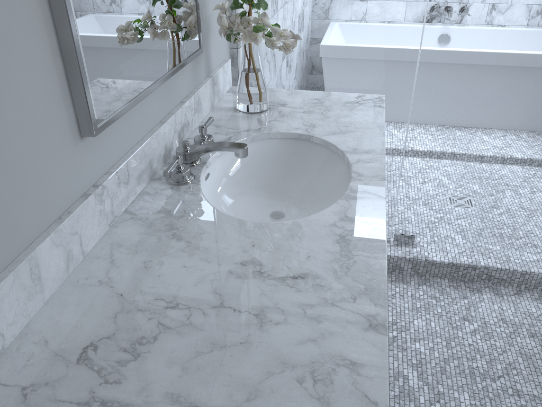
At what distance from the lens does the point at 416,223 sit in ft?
12.6

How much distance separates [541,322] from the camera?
199cm

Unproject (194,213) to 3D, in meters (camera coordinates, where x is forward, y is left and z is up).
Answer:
(1.12, 0.18, -0.02)

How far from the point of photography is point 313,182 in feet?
4.79

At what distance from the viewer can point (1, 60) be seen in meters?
0.73

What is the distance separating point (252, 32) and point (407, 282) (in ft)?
4.44

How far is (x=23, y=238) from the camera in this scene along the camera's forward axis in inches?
32.2

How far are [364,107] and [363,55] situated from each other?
3423 millimetres

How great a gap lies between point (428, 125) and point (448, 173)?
2.42ft

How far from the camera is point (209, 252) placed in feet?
3.25

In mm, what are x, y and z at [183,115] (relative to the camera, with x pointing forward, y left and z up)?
(1446, 268, 272)

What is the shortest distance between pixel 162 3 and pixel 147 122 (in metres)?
0.30

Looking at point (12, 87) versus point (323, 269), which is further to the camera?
point (323, 269)

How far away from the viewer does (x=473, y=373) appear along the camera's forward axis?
1773mm

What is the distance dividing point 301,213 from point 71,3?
80cm

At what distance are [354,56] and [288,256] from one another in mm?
4344

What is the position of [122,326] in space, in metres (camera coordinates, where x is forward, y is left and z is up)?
(0.82, 0.26, -0.21)

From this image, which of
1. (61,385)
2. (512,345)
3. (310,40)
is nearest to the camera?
(61,385)

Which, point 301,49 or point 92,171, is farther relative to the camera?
point 301,49

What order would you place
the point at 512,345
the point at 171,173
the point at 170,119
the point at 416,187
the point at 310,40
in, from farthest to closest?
the point at 310,40 > the point at 416,187 > the point at 512,345 > the point at 170,119 > the point at 171,173

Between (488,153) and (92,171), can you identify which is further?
(488,153)

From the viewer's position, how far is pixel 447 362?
182 centimetres

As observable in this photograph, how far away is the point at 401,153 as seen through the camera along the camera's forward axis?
14.7ft
